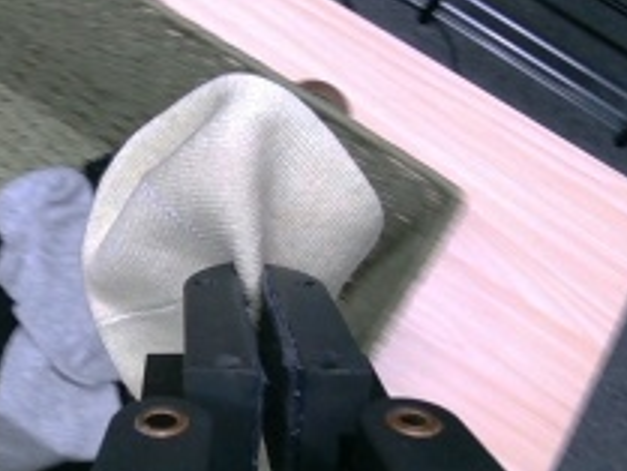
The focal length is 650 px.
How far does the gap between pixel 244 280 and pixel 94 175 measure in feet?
1.02

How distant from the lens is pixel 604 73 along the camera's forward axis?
1319 mm

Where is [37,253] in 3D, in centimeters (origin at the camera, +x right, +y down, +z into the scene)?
(-16.3, 1.0, 36.5)

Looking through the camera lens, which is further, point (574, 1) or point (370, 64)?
point (574, 1)

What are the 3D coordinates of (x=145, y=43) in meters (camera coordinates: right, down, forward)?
(-0.093, -0.106, 0.357)

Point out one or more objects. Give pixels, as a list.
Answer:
- cream sock (229, 214)

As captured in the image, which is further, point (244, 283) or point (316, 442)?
point (244, 283)

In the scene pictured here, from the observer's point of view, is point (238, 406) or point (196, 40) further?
point (196, 40)

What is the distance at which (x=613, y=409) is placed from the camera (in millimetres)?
1152

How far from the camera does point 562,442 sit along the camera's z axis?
0.44 m

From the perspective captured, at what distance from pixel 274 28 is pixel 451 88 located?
13.3 centimetres

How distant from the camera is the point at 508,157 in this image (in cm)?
49.2

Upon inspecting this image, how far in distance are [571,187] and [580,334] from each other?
104mm

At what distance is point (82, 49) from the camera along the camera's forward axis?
15.61 inches

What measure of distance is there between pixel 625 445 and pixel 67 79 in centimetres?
107.5

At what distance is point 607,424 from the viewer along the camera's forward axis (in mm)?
1142

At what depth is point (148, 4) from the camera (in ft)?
1.08

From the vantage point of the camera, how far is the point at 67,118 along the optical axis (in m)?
0.41
